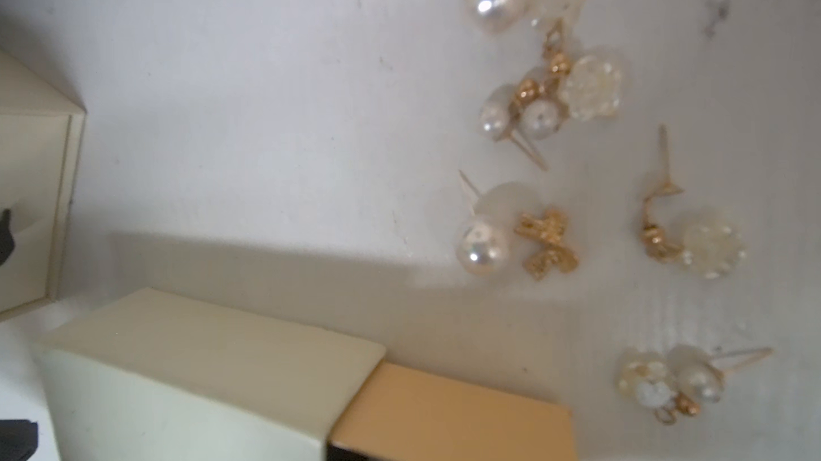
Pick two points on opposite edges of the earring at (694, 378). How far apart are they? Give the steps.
Physical span ≈ 1.6 cm
Opposite edges: (694, 347), (694, 416)
Span in pixels = 416 - 347 = 69 px
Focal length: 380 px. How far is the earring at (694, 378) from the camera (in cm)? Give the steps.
Depth = focal length × physical span / span in pixels = 380 × 1.6 / 69 = 8.8 cm
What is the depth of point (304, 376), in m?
0.094
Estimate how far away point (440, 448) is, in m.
0.079
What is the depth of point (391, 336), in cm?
10.8
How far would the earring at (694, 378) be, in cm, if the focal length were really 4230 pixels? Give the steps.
Depth = focal length × physical span / span in pixels = 4230 × 1.6 / 69 = 98.1 cm
